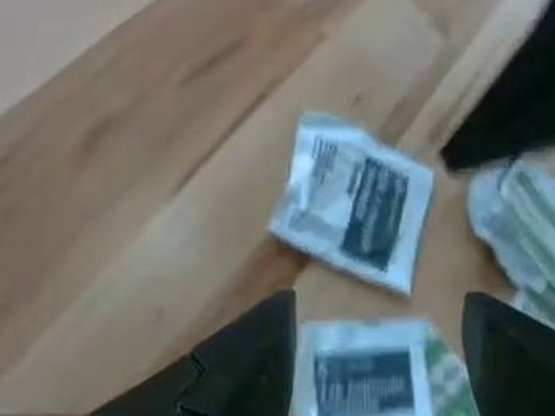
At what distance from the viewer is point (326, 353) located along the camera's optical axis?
0.513 ft

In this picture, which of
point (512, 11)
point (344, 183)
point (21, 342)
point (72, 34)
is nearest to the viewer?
point (21, 342)

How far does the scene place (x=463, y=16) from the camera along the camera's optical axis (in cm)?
21.7

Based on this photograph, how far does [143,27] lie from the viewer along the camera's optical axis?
156 millimetres

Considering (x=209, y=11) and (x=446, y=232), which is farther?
(x=446, y=232)

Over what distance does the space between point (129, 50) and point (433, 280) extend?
12.4 cm

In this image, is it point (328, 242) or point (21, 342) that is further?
point (328, 242)

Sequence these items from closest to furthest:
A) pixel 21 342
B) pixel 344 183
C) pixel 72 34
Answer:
1. pixel 21 342
2. pixel 72 34
3. pixel 344 183

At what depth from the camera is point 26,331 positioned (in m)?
0.13

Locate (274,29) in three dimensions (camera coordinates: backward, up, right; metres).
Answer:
(-0.175, 0.059, -0.001)

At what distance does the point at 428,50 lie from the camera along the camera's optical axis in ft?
0.67

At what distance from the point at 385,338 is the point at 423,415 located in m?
0.03

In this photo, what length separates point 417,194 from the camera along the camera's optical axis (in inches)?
7.29

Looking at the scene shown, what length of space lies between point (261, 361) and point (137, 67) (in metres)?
0.11

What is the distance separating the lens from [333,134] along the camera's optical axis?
0.577ft

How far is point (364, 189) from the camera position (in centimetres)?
17.6

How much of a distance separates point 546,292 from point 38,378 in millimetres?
183

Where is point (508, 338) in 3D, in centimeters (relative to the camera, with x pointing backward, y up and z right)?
(-7.7, -2.1, 3.6)

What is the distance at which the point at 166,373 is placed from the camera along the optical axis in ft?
0.23

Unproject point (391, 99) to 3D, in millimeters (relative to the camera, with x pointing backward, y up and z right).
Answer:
(-191, 41, 43)

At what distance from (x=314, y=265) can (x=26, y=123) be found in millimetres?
88

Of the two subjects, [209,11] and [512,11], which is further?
[512,11]

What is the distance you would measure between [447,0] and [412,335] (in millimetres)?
141
